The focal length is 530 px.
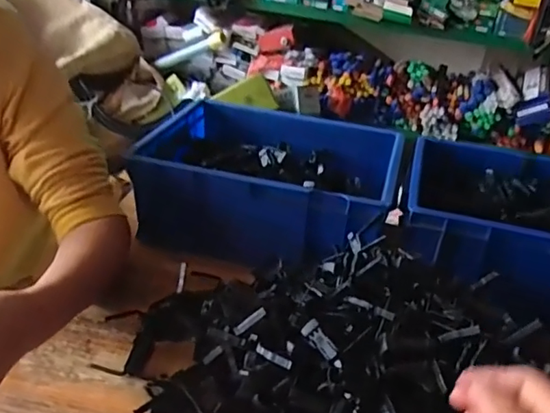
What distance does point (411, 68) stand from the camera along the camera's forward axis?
1.918 m

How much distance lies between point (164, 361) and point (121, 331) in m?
0.063

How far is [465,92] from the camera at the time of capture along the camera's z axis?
1.903m

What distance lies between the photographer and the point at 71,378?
50.8 cm

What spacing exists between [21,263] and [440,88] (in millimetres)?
1603

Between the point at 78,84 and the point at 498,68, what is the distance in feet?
4.554

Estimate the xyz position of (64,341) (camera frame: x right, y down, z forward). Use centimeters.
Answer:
(-22.1, 14.4, 55.1)

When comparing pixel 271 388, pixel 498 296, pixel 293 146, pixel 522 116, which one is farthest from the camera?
pixel 522 116

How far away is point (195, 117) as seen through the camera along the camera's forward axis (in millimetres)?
866

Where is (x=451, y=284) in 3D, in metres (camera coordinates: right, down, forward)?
(0.181, 0.081, 0.530)

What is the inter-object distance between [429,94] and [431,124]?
4.10 inches

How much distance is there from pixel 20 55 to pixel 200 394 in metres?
0.435

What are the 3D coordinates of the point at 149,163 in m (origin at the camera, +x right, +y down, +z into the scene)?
(-0.149, -0.048, 0.652)

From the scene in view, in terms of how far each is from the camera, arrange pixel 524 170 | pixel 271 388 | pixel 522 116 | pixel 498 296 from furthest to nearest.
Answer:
pixel 522 116 → pixel 524 170 → pixel 498 296 → pixel 271 388

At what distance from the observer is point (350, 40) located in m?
2.164

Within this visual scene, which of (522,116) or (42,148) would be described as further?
(522,116)

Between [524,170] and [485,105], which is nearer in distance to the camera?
[524,170]

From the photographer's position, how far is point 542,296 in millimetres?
588

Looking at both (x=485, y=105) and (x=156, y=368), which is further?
(x=485, y=105)

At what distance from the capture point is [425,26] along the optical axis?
1803mm

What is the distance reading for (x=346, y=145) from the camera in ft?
2.774

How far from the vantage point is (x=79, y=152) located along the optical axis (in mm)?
623

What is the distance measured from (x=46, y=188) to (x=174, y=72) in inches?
46.22
